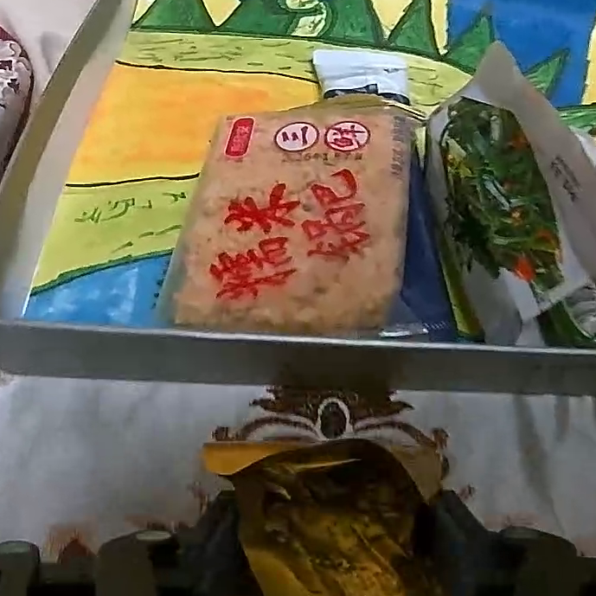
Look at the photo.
Rotate the picture so its left edge becomes the top. Is the green vegetable packet at (505, 211) now below or above the crumpled gold snack packet at (332, 522)?
Below.
Which direction, right or left, must x grow across the image so that the crumpled gold snack packet at (332, 522) gets a larger x than the green vegetable packet at (505, 211)?
Left.
The metal tray at (419, 363) would vanish from the frame earliest under a pan in which direction, right or left?
Left.
